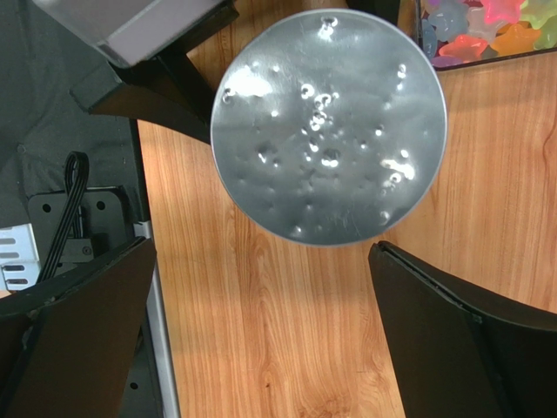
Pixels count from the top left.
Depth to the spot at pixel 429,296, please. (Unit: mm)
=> around 98 millimetres
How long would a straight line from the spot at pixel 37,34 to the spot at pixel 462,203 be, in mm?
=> around 288 millimetres
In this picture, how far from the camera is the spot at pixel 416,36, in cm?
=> around 20.4 centimetres
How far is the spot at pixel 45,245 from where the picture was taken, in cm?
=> around 25.5 centimetres
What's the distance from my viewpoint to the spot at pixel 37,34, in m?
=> around 0.229 metres
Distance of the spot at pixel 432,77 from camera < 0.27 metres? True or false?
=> true
